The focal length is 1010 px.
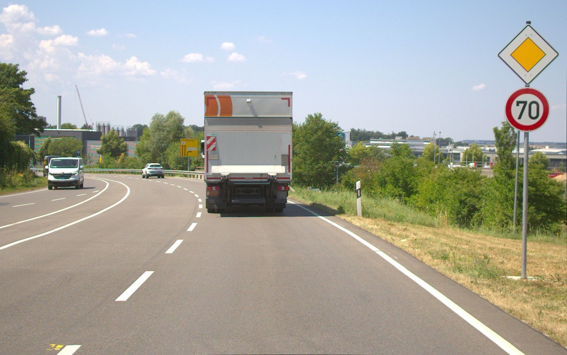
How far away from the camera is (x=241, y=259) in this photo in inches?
613

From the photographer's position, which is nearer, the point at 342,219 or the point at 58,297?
the point at 58,297

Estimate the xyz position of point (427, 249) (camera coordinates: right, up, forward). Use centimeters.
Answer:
(249, -128, 1734)

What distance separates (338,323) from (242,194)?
19.8 meters

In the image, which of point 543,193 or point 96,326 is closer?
point 96,326

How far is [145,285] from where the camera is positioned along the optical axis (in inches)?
484

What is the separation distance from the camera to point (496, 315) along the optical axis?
387 inches

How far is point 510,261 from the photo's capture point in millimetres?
15925

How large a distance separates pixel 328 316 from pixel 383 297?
1.42m

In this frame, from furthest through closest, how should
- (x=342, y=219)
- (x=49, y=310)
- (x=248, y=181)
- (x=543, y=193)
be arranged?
(x=543, y=193), (x=248, y=181), (x=342, y=219), (x=49, y=310)

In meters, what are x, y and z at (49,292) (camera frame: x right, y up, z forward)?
(-2.70, -1.37, 11.80)

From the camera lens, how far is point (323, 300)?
10973mm

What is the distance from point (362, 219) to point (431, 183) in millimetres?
40516

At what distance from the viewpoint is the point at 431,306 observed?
1048cm

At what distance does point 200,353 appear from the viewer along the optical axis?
26.1 ft

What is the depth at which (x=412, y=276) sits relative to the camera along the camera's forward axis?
13190mm

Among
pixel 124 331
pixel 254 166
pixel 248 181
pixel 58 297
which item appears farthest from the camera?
pixel 248 181

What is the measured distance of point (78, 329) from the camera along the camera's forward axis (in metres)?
9.13

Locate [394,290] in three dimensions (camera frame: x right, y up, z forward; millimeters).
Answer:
(1316, -1346, 11781)

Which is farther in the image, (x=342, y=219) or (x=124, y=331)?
(x=342, y=219)

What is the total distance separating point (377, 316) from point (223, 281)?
135 inches

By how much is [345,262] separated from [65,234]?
8210 mm

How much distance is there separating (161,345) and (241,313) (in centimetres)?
201
